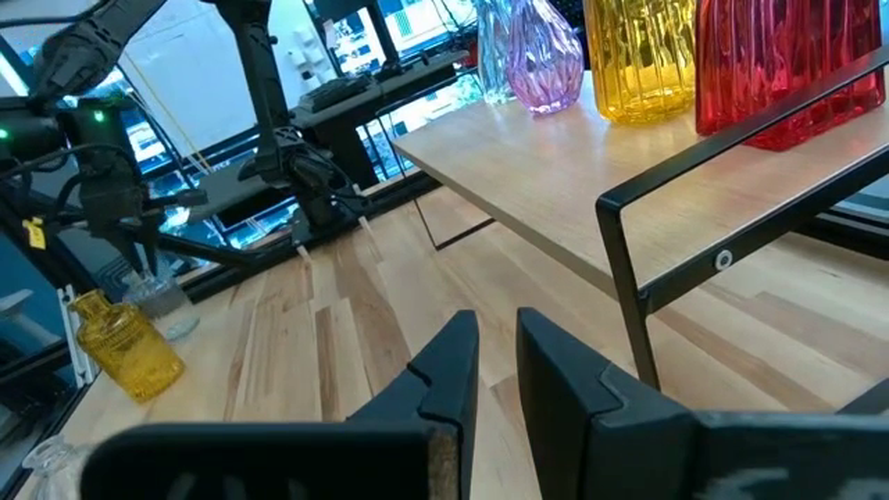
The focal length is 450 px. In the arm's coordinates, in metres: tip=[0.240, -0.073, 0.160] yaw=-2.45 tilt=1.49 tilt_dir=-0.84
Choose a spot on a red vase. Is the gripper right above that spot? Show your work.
Red vase: pixel (773, 42)
Spot straight below the gripper: below the picture
Error right in the picture: about 0.137 m
Error up in the picture: about 0.117 m
Picture right, in the arm's axes = (cos(yaw), sin(yaw)) = (cos(-2.45), sin(-2.45)) = (-0.770, -0.638)
Picture up, in the arm's axes = (-sin(yaw), cos(yaw)) = (0.638, -0.770)
Move = error right * picture right + error up * picture up = 0.137 * (-0.770, -0.638) + 0.117 * (0.638, -0.770) = (-0.031, -0.177) m
Target = tip + move = (0.240, -0.073) + (-0.031, -0.177) = (0.209, -0.250) m
Distance to move = sqrt((-0.031)^2 + (-0.177)^2) = 0.180 m
Lined up (within 0.02 m)? 0.180 >= 0.02, so no
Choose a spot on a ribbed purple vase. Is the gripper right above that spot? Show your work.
Ribbed purple vase: pixel (545, 68)
Spot straight below the gripper: below the picture
Error right in the picture: about 0.070 m
Error up in the picture: about 0.286 m
Picture right, in the arm's axes = (cos(yaw), sin(yaw)) = (cos(-2.45), sin(-2.45)) = (-0.770, -0.638)
Picture up, in the arm's axes = (-sin(yaw), cos(yaw)) = (0.638, -0.770)
Move = error right * picture right + error up * picture up = 0.070 * (-0.770, -0.638) + 0.286 * (0.638, -0.770) = (0.129, -0.265) m
Target = tip + move = (0.240, -0.073) + (0.129, -0.265) = (0.369, -0.338) m
Distance to move = sqrt(0.129^2 + (-0.265)^2) = 0.295 m
Lined up (within 0.02 m)? 0.295 >= 0.02, so no
